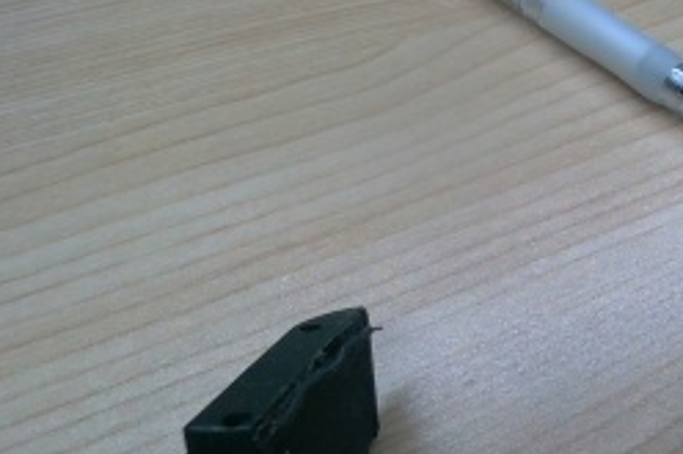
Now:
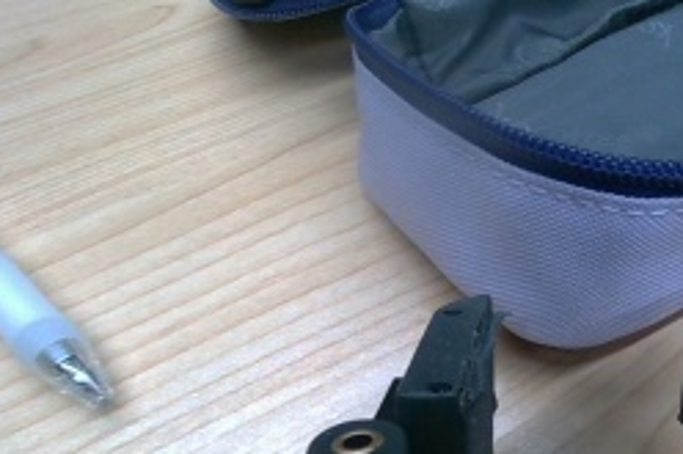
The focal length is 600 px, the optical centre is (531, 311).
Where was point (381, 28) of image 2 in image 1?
out of view
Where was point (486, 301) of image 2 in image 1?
on the gripper
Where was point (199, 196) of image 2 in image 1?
out of view
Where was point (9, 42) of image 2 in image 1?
out of view
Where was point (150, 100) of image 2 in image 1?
out of view
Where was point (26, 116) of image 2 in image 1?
out of view
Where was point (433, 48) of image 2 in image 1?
out of view
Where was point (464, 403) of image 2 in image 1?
on the gripper
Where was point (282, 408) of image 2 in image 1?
out of view
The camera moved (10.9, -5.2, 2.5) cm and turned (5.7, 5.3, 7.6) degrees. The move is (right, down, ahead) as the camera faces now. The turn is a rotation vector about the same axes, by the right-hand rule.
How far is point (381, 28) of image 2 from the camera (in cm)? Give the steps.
Same point in image 1: out of view, so can't triangulate
Depth by eye ≈ 15.0 cm
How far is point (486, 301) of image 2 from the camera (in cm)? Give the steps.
Same point in image 1: it moves with the camera, so can't triangulate
Depth by eye ≈ 9.2 cm
